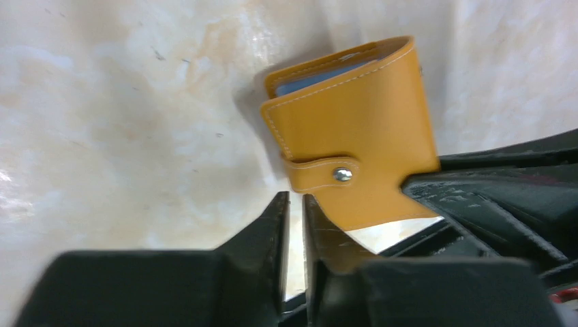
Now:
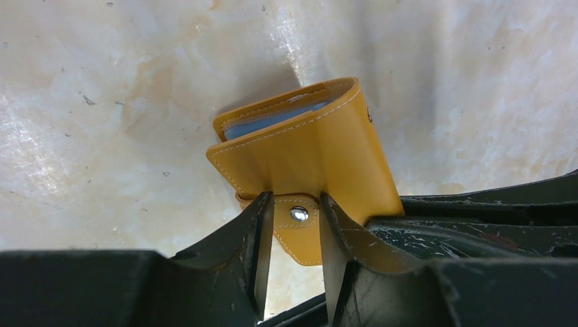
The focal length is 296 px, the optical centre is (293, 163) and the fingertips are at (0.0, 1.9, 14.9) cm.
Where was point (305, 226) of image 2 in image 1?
[348, 185]
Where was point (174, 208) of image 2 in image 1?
[222, 171]
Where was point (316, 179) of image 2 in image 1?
[361, 137]
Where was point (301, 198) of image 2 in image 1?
[345, 159]
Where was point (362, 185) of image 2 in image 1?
[404, 142]
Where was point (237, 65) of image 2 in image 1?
[291, 35]
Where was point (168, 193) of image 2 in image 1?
[218, 155]
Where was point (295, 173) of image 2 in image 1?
[342, 130]
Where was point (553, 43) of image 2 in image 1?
[540, 41]
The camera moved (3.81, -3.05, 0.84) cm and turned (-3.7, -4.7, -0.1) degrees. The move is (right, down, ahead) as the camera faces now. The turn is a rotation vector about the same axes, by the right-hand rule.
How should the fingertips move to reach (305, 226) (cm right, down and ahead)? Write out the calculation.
Match in image 1: (348, 185)
Lens distortion: small
Corrected for the turn = (348, 185) rotated by (3.7, 4.7, 0.1) degrees = (373, 166)
Parallax in x = 373 − 305 = 68 px
Pixels from centre = 373 − 293 = 80 px
Depth = (focal length × move right − pixels from centre × move ahead) ÷ parallax = (296 × 3.81 − 80 × 0.84) ÷ 68 = (1127.76 − 67.2) ÷ 68 = 1060.56 ÷ 68 = 15.6 cm
Right of the camera = (x − centre x) × depth ÷ focal length = (305 − 293) × 15.6 ÷ 296 = 0.6 cm
Down from the camera = (y − centre y) × depth ÷ focal length = (226 − 163) × 15.6 ÷ 296 = 3.3 cm
From the fingertips = (right, down, depth) − fingertips = (0.6, 3.3, 15.6) − (0.0, 1.9, 14.9) = (0.6, 1.4, 0.7) cm
Is that point where the fingertips would close? maybe
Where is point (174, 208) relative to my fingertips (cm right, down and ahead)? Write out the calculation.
Match in image 1: (222, 171)
Lens distortion: small
Corrected for the turn = (222, 171) rotated by (3.7, 4.7, 0.1) degrees = (247, 152)
Parallax in x = 247 − 174 = 73 px
Pixels from centre = 247 − 293 = -46 px
Depth = (focal length × move right − pixels from centre × move ahead) ÷ parallax = (296 × 3.81 − (-46) × 0.84) ÷ 73 = (1127.76 − (-38.64)) ÷ 73 = 1166.4 ÷ 73 = 16.0 cm
Right of the camera = (x − centre x) × depth ÷ focal length = (174 − 293) × 16.0 ÷ 296 = -6.4 cm
Down from the camera = (y − centre y) × depth ÷ focal length = (208 − 163) × 16.0 ÷ 296 = 2.4 cm
From the fingertips = (right, down, depth) − fingertips = (-6.4, 2.4, 16.0) − (0.0, 1.9, 14.9) = (-6.4, 0.5, 1.1) cm
Is that point where the fingertips would close? no
